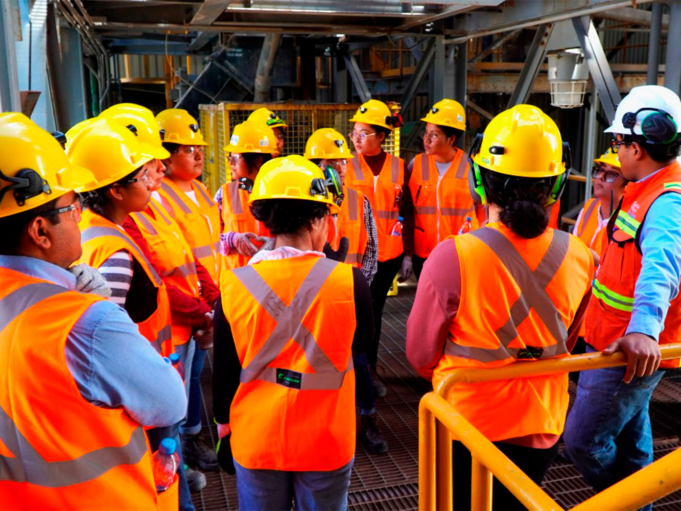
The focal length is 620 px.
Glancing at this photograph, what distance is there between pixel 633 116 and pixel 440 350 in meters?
1.33

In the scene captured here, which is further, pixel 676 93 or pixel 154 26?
pixel 154 26

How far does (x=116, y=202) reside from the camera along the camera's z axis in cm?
257

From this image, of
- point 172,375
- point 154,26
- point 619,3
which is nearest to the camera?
point 172,375

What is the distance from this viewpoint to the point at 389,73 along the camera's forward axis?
33.2 ft

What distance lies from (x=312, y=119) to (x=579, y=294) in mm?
4608

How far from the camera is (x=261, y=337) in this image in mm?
2169

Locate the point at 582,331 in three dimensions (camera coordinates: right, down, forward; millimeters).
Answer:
(1181, 371, 3038)

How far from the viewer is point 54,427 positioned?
4.93ft

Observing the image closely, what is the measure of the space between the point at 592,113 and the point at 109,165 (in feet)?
14.6

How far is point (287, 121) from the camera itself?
631 centimetres

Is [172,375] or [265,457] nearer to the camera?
[172,375]

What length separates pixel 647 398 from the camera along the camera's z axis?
271 cm

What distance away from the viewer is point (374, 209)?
5025mm

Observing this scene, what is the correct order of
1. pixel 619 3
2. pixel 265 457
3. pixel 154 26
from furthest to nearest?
pixel 154 26 > pixel 619 3 > pixel 265 457

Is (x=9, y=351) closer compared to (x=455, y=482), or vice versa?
(x=9, y=351)

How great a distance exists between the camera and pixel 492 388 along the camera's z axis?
2.19 m

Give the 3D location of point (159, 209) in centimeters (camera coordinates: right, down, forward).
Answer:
(-94, -24, 320)

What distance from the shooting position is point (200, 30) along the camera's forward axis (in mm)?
6110

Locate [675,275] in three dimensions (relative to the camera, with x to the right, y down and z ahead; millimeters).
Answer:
(1257, 74, 2340)

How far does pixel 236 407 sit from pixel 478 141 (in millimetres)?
1386

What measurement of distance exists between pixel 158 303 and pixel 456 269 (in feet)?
4.17

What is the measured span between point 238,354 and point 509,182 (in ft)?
3.77
